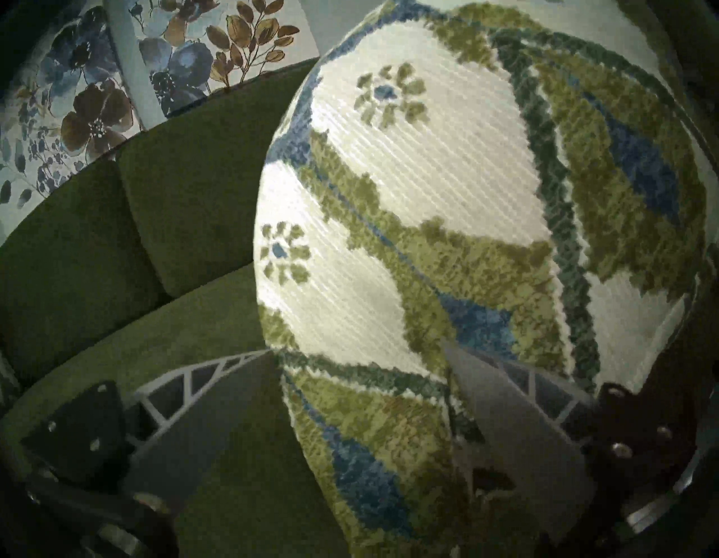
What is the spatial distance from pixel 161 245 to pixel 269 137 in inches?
14.60

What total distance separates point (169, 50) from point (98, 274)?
82.1cm

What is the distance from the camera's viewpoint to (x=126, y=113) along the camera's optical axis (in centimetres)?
77.2

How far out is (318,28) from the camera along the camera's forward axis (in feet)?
2.94

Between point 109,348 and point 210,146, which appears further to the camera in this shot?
point 210,146

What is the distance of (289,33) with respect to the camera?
856mm

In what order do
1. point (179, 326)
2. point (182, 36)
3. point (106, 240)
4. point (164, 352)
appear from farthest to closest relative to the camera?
point (182, 36) → point (106, 240) → point (179, 326) → point (164, 352)

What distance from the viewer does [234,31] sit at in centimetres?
79.3

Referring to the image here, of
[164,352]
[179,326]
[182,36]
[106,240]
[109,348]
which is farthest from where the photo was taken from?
[182,36]

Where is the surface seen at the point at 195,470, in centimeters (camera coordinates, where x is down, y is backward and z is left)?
(5.3, -6.6, 4.5)

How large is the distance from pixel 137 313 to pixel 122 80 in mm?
864

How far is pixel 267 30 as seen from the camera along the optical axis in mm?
829

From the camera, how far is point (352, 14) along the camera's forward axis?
2.988 feet

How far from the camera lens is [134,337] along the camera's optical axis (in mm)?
400

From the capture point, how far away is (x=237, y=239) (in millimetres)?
632

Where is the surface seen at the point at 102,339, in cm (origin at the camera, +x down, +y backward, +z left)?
(14.5, -57.0, 63.4)

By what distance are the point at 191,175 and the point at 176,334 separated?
452 mm

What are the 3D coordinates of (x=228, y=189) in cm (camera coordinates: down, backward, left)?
(-21.1, -61.1, 30.4)

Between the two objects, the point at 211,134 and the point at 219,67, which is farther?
the point at 219,67

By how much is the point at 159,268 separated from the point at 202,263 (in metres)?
0.11

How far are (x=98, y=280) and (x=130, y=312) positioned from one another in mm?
113

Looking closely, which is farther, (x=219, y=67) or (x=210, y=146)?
(x=219, y=67)

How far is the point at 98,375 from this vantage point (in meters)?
0.30
